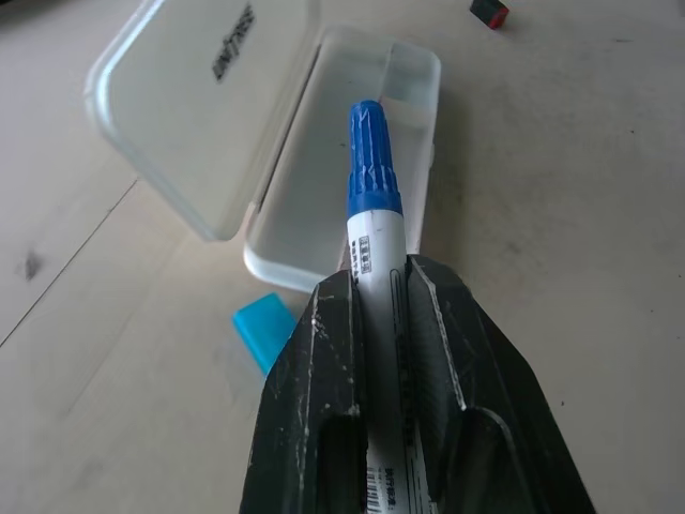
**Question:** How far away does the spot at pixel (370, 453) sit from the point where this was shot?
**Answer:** 7.8 cm.

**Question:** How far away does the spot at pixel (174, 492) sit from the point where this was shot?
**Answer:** 15.3 cm.

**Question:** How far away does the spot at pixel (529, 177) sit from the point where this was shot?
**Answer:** 26.5 cm.

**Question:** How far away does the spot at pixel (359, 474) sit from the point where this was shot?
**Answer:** 6.1 cm.

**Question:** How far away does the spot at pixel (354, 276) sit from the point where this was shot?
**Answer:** 9.5 cm.

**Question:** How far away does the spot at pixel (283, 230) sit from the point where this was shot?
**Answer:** 20.9 cm.

